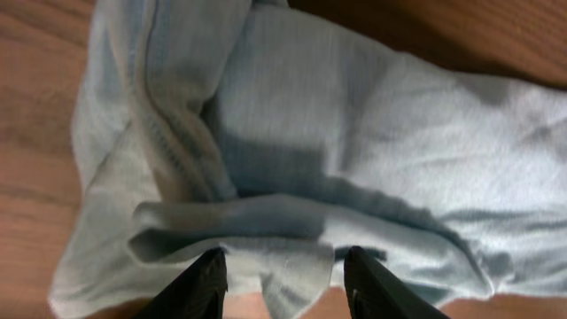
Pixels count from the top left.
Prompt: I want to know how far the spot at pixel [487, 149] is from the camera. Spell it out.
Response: One hundred thirty-seven millimetres

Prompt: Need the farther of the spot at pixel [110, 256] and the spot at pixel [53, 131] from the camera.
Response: The spot at pixel [110, 256]

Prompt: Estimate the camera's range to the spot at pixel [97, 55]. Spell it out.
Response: One hundred one millimetres

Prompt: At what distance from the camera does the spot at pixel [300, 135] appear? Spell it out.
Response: One hundred twenty millimetres

